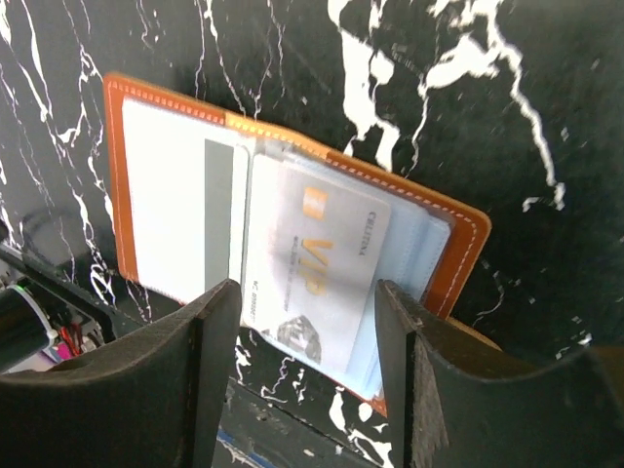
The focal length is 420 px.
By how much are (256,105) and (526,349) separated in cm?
12.8

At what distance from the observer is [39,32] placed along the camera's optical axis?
219 millimetres

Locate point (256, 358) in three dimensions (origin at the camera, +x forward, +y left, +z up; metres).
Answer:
(0.232, 0.030, -0.068)

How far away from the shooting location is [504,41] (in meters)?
0.105

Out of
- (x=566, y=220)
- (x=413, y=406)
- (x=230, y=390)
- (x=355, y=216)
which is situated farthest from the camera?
(x=230, y=390)

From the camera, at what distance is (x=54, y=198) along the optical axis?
291 mm

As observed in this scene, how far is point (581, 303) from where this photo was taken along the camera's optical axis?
0.120 metres

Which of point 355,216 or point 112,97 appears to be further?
point 112,97

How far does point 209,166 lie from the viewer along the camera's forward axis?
0.548 feet

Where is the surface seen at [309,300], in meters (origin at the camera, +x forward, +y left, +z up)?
(0.169, 0.001, -0.027)

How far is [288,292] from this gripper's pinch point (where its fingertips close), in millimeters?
26

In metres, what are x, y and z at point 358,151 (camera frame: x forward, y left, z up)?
(0.142, -0.016, 0.028)

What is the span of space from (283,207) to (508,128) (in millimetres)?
80

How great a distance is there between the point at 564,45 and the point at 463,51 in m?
0.024

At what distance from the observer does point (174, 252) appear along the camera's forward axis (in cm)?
19.9

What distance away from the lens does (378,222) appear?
0.140 metres

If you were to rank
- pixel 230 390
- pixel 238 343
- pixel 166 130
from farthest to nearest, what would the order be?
pixel 230 390 > pixel 238 343 > pixel 166 130

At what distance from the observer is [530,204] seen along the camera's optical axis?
0.384 ft

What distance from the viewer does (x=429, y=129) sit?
12.5 centimetres

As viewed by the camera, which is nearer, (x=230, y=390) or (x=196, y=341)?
(x=196, y=341)

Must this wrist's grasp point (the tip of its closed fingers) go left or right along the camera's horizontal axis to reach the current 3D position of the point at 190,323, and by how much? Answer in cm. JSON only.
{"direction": "left", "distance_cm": 2.6}

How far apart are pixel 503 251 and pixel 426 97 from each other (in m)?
0.052

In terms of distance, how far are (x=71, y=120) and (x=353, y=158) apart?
0.177 metres

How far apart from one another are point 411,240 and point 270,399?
0.151m

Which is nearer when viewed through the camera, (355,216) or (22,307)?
(355,216)

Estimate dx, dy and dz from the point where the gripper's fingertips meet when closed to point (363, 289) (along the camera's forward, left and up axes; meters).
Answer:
(0.005, -0.021, -0.001)

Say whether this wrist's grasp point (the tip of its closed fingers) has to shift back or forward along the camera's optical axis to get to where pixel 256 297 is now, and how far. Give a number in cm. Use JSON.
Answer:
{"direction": "forward", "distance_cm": 3.5}
